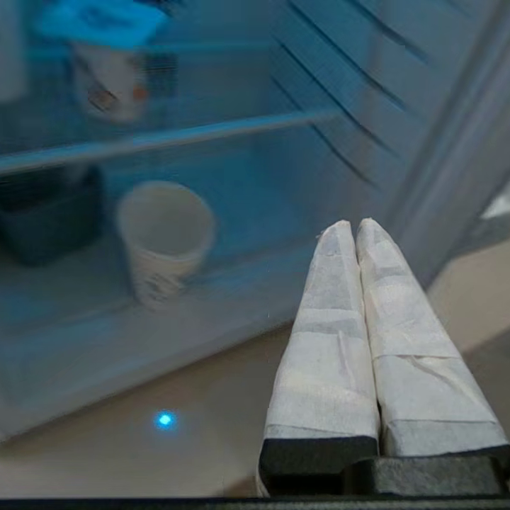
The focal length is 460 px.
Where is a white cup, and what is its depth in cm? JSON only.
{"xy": [166, 241], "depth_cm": 36.5}
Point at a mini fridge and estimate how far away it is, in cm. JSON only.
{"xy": [73, 311], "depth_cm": 39.4}
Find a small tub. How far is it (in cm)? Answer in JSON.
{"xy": [109, 81], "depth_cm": 29.3}
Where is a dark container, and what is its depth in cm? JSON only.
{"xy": [37, 219], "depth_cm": 36.6}
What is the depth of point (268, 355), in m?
0.478
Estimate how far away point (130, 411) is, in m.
0.404
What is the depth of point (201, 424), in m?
0.416
